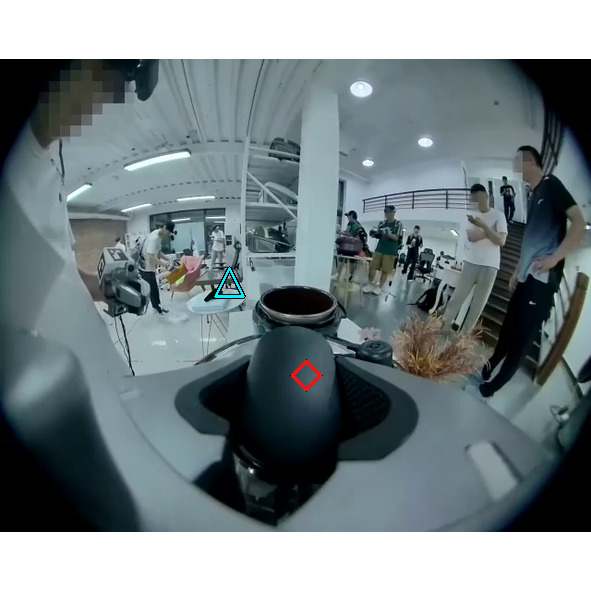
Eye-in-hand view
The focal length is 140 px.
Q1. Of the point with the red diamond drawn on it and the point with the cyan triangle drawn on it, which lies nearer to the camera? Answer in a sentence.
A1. Of the point with the red diamond drawn on it and the point with the cyan triangle drawn on it, the one in front from the camera's view is the point with the red diamond drawn on it.

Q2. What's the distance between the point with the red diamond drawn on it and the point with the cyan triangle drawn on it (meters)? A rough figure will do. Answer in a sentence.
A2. The 3D distance between the point with the red diamond drawn on it and the point with the cyan triangle drawn on it comes to 2.0m.

